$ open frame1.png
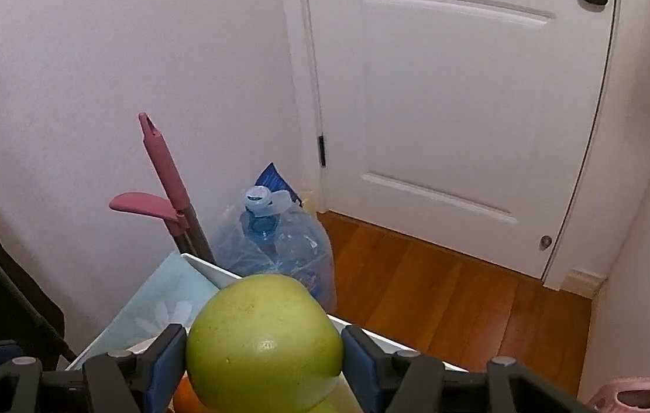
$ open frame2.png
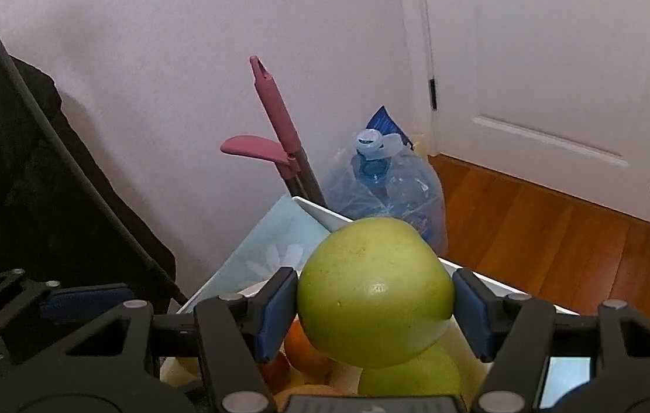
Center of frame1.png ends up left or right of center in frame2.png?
Right
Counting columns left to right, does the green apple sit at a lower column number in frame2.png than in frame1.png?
No
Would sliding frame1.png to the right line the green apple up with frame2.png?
Yes
